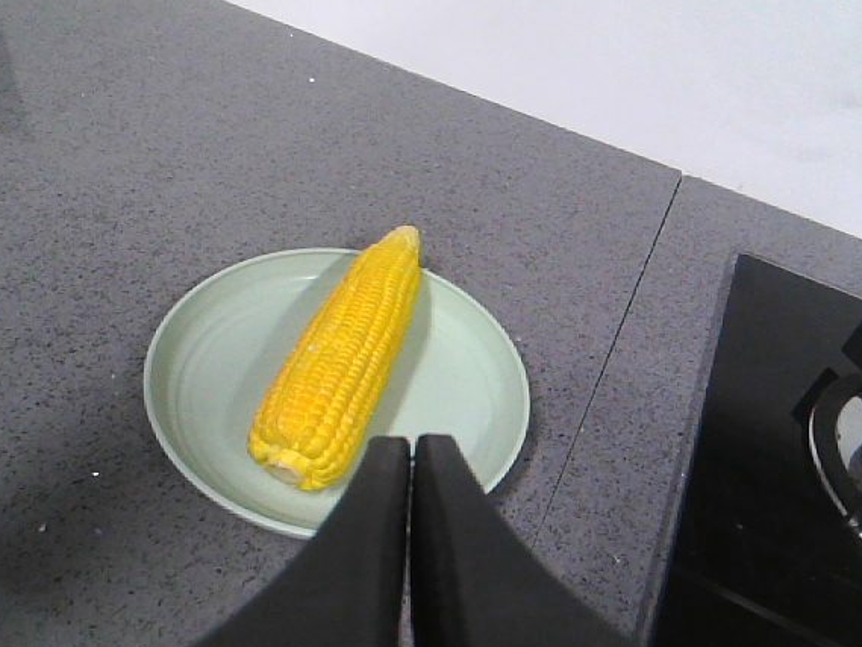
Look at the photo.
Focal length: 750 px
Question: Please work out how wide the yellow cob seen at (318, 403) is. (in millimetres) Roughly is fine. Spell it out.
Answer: Forty-seven millimetres.

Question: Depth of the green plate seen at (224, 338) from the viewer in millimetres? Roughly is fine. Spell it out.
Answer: Four hundred eight millimetres.

